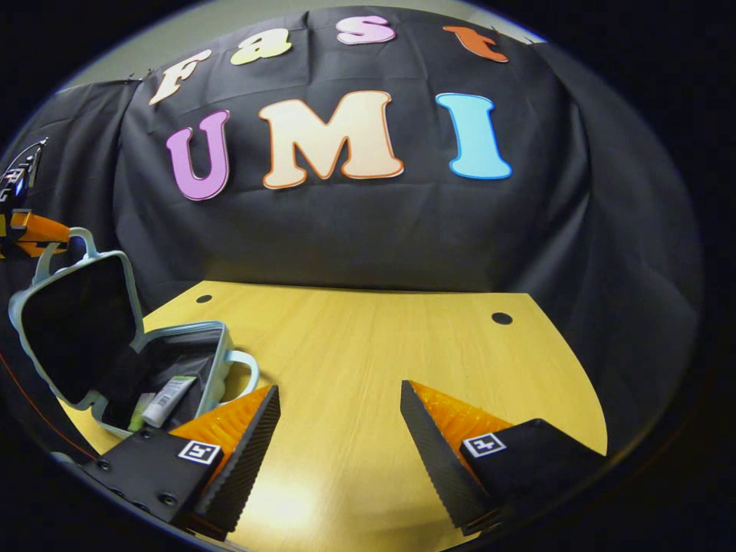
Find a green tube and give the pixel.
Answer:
[136,414]

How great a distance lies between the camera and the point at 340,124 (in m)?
0.525

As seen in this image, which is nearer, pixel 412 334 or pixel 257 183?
pixel 412 334

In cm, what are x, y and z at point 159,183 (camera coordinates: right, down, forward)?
(-75.2, -40.8, 60.0)

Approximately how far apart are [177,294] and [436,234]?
1018 mm

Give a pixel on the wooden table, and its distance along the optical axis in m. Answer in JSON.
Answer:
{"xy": [368, 353], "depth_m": 0.451}

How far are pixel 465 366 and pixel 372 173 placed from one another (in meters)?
0.532

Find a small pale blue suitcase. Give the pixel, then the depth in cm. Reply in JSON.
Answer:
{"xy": [185, 368], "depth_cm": 34.6}

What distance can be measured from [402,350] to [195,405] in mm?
394

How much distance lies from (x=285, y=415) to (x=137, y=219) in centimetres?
104.6

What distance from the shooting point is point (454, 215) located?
59.1 cm

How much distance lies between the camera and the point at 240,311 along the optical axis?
591 mm

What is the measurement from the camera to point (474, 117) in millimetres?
477

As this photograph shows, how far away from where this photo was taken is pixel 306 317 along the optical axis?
0.570m

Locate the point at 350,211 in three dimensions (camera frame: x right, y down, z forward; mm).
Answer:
(-41, -187, 616)

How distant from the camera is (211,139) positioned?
1.730 ft

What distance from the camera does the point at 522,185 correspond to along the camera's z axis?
52.9 centimetres

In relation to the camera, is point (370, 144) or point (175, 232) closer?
point (370, 144)

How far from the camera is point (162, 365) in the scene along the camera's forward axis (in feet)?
1.111

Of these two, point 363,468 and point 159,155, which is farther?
point 159,155
